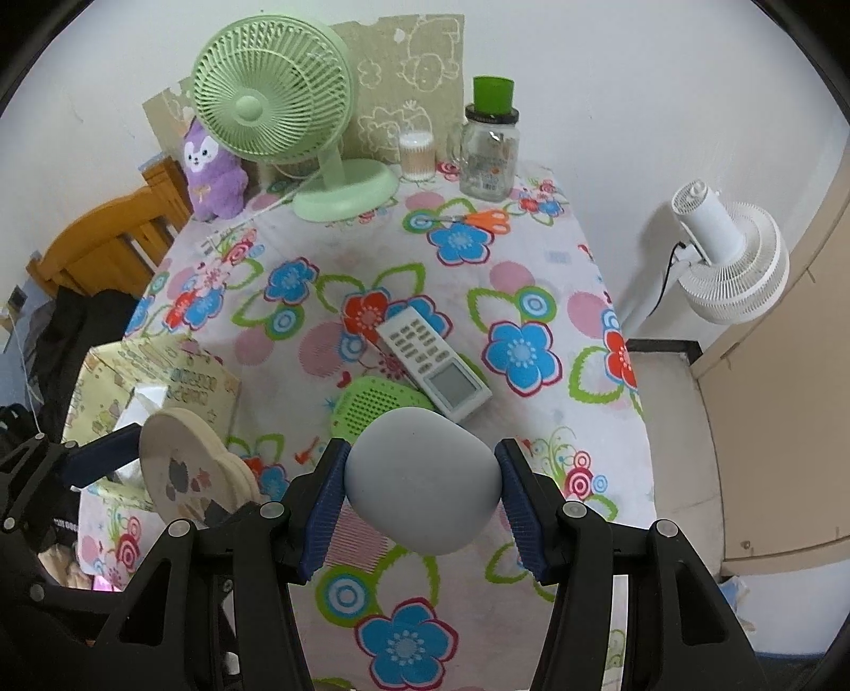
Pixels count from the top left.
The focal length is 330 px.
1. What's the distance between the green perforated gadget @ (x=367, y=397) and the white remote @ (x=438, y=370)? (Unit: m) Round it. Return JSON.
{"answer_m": 0.07}
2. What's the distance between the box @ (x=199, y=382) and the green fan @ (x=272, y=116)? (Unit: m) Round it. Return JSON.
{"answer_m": 0.28}
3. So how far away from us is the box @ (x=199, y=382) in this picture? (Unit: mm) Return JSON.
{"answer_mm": 241}
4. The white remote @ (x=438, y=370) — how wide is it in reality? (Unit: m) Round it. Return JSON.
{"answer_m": 0.05}
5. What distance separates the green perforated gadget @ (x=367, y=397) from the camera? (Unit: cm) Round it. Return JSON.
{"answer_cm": 29}
